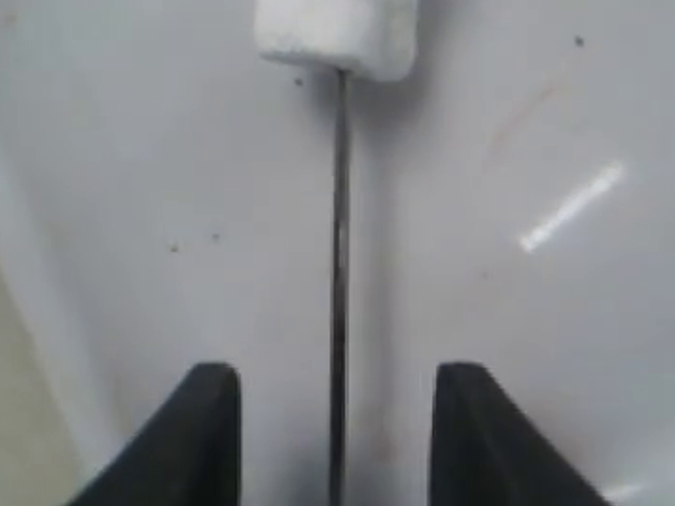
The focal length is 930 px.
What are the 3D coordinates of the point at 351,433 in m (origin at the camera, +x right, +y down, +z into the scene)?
(0.002, 0.028, 0.146)

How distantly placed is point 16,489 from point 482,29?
9.9 cm

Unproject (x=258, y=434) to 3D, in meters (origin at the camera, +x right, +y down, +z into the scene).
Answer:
(-0.012, 0.028, 0.145)

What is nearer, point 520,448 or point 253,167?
point 520,448

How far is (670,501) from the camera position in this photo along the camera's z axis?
142 millimetres

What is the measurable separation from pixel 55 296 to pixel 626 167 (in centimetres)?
8.8

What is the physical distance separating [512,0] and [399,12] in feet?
0.079

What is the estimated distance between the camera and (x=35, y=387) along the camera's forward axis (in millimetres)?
144

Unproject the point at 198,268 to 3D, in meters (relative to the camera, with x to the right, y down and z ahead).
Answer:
(-0.021, 0.002, 0.140)

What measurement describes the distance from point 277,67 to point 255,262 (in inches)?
1.16

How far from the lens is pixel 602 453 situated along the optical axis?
14.7cm

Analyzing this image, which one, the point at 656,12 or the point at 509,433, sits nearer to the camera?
the point at 509,433

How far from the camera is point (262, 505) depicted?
0.147 meters

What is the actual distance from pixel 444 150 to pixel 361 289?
0.025m

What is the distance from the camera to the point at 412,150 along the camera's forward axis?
0.140 m

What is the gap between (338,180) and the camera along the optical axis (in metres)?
0.132

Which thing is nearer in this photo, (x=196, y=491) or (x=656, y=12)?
(x=196, y=491)

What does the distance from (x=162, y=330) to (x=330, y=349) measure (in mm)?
26

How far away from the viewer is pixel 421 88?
0.139 metres

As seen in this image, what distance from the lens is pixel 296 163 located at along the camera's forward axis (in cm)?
13.9

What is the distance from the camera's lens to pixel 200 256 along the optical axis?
0.140m
